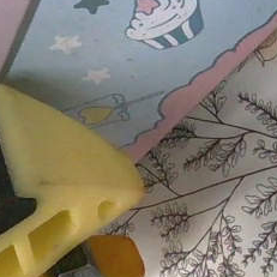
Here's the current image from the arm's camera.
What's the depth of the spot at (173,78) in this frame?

Approx. 0.127 m.

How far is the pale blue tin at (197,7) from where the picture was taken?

Approx. 0.108 m.

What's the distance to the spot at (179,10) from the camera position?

Approx. 0.107 m.

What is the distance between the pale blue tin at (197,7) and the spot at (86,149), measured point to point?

Approx. 0.040 m.

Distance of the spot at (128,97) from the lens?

Approx. 0.128 m.

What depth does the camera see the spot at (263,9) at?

Approx. 0.115 m.

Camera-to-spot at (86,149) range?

Approx. 0.102 m.

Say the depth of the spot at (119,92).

Approx. 0.125 m.

